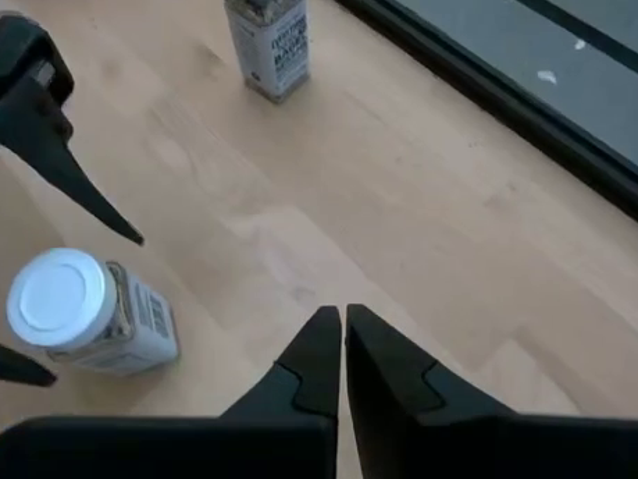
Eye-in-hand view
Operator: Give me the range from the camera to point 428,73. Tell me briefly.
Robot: Somewhere near 365 mm.
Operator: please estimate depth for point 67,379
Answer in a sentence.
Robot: Point 67,379 sits about 278 mm away.
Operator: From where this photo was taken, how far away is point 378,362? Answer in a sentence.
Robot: I'd estimate 75 mm.
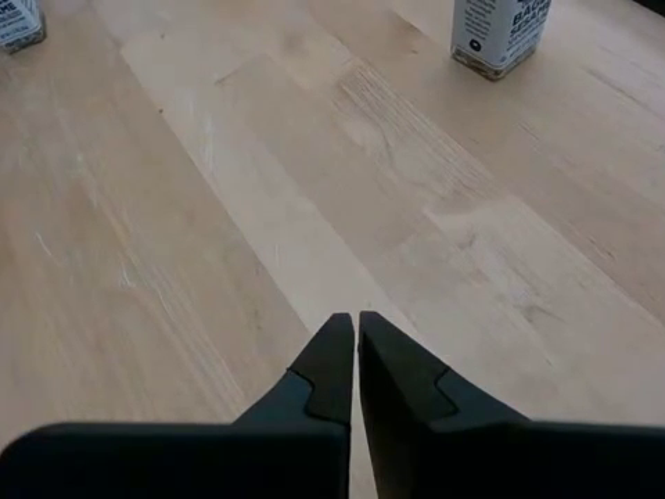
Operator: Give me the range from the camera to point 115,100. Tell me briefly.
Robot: Somewhere near 349 mm.
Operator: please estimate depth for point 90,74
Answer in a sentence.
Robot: Point 90,74 sits about 368 mm away.
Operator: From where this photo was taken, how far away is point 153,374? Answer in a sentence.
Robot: I'd estimate 247 mm.
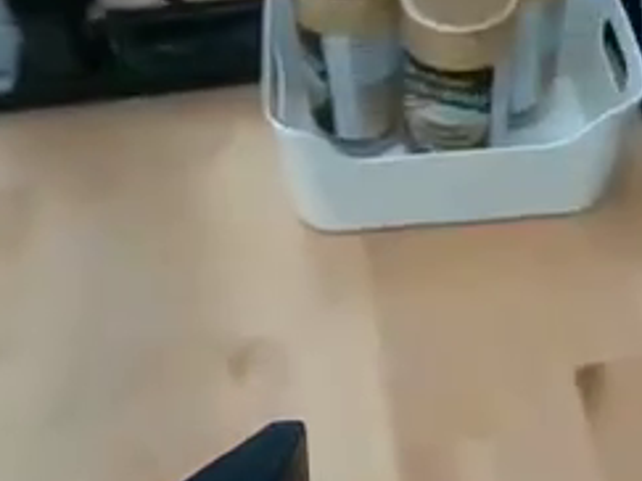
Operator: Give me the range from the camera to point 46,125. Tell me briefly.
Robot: Somewhere near 567 mm.
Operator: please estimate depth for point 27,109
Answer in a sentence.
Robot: Point 27,109 sits about 578 mm away.
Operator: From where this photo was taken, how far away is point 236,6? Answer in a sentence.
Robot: I'd estimate 596 mm.
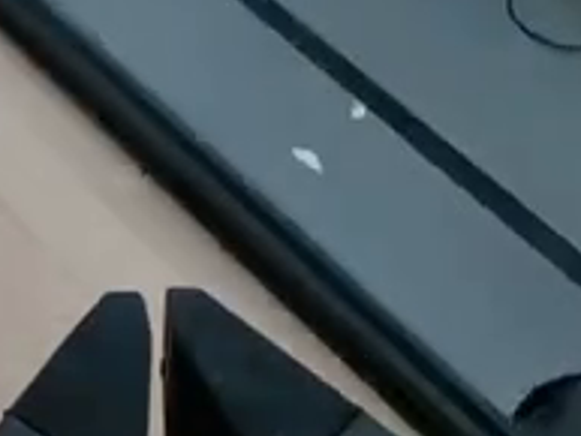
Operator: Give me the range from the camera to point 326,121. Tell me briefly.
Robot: Somewhere near 1733 mm.
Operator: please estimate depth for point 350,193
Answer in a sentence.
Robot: Point 350,193 sits about 1659 mm away.
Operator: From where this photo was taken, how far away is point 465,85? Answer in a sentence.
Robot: I'd estimate 1942 mm.
